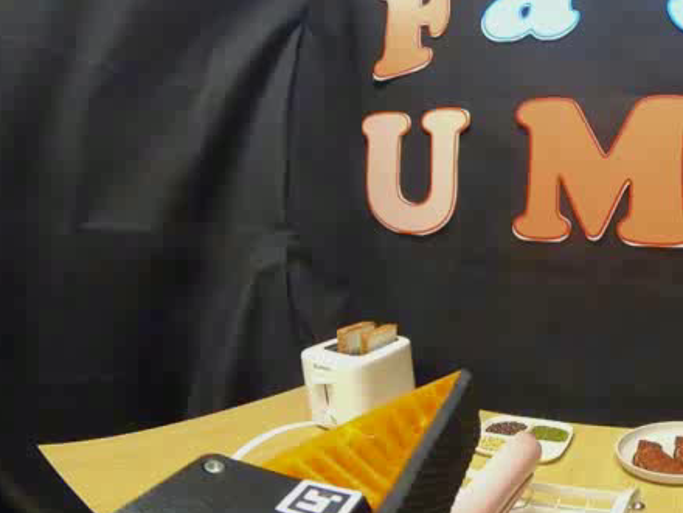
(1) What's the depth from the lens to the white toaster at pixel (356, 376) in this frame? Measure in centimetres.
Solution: 76.1 cm
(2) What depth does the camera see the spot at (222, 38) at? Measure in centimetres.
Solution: 114.9 cm
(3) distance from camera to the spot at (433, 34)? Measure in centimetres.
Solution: 103.6 cm
